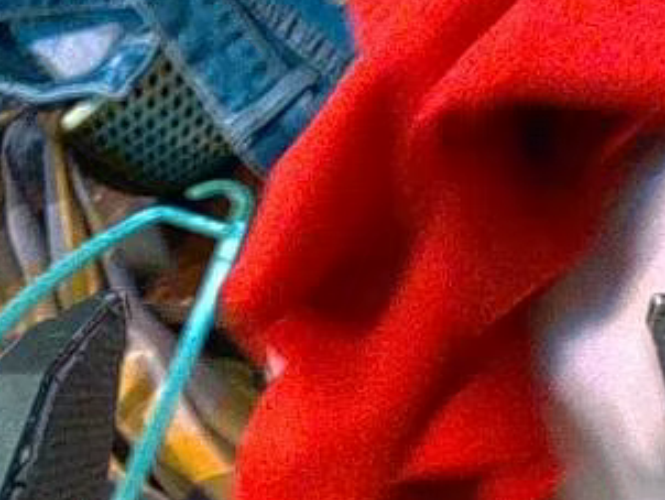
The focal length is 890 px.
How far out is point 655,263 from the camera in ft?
0.443

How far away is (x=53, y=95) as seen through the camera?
1.757 ft

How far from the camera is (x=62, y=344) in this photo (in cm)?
9.2

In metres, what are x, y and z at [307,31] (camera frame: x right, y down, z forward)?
(-0.014, -0.118, 0.480)

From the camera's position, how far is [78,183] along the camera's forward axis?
0.566 metres

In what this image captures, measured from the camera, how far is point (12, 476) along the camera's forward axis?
7.5cm

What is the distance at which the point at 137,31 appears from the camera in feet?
1.697

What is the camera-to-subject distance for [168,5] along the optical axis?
0.495m

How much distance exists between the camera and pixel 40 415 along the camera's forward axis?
3.21 inches

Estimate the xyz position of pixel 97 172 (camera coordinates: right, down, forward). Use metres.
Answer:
(-0.151, -0.050, 0.574)

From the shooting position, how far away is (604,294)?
0.462ft

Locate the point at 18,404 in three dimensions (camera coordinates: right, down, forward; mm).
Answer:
(-29, 14, 82)
